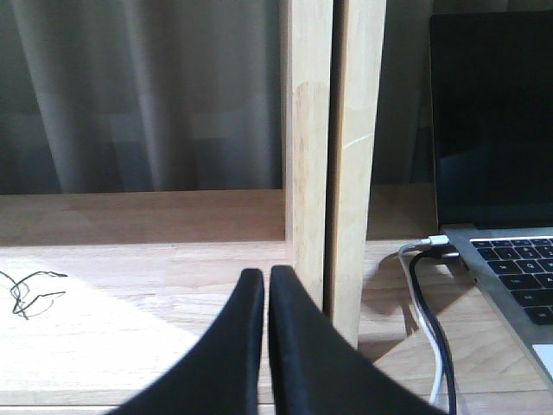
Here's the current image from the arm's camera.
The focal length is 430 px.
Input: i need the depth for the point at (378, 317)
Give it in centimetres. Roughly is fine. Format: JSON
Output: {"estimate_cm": 34}
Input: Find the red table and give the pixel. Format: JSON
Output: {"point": null}
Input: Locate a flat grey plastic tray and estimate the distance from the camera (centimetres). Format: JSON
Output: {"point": null, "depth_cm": null}
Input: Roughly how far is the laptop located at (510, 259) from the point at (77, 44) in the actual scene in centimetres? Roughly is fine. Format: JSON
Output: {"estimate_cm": 54}
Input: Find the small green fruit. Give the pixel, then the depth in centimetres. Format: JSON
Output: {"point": null, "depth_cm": null}
